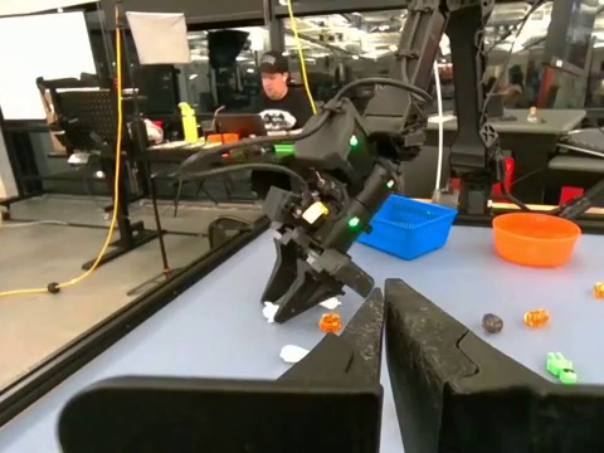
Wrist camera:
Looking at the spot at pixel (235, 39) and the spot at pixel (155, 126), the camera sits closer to the spot at pixel (155, 126).
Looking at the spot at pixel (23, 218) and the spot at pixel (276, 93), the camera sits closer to the spot at pixel (276, 93).
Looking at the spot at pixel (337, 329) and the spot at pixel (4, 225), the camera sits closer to the spot at pixel (337, 329).
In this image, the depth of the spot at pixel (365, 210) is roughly 0.44 m.
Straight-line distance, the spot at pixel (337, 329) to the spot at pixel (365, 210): 0.13 m.
